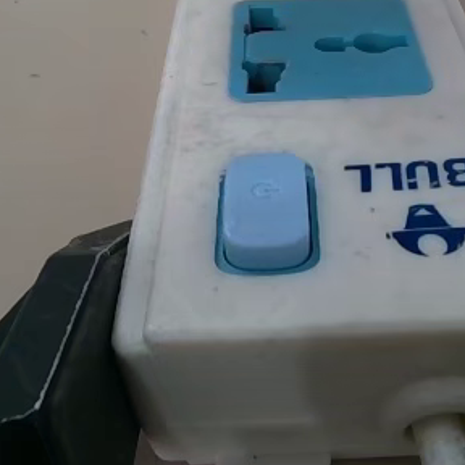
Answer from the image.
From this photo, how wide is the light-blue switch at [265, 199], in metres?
Probably around 0.010 metres.
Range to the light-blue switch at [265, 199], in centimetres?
About 7.6 centimetres from the camera.
